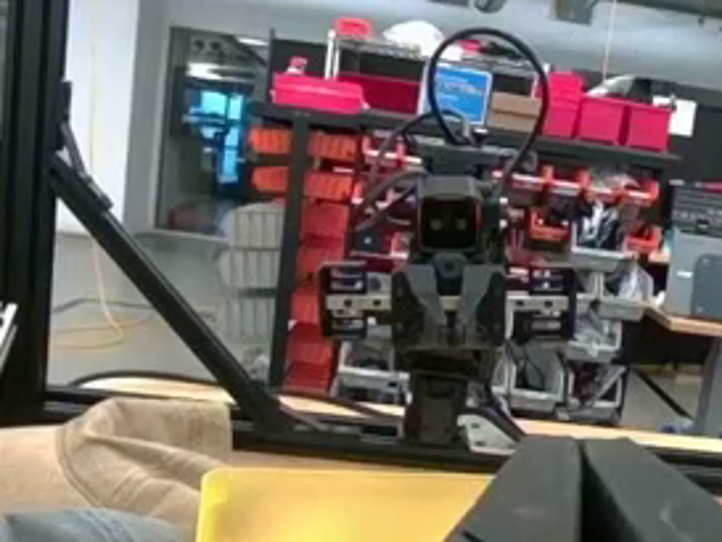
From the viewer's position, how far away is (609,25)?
431.3cm

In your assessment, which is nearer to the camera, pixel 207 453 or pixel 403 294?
pixel 403 294

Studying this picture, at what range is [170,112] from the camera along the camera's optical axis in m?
4.787

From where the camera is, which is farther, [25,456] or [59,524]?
[25,456]

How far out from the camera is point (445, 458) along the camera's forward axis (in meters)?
0.716

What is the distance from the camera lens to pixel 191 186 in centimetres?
481.0

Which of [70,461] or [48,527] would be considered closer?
[48,527]

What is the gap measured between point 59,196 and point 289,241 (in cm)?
164.6

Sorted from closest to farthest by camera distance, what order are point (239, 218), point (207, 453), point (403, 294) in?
point (403, 294) → point (207, 453) → point (239, 218)

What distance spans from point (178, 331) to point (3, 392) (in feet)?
0.465

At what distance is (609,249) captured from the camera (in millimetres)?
2042

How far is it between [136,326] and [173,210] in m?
1.384

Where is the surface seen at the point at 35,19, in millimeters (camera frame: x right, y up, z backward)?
(-241, 189, -699)

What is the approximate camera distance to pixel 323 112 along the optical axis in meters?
2.345

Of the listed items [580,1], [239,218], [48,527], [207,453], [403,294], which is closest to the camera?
[48,527]

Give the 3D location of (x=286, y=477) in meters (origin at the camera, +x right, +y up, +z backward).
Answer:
(-0.044, -0.128, -0.541)

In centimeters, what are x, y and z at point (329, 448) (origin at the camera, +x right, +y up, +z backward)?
(-2.4, -14.8, -72.4)

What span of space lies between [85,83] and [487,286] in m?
4.549

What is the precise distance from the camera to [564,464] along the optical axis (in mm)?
85

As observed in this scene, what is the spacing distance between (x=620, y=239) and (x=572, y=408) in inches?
17.01

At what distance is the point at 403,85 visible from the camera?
8.111ft

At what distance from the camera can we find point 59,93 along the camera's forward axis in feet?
2.343

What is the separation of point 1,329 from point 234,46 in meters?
4.209
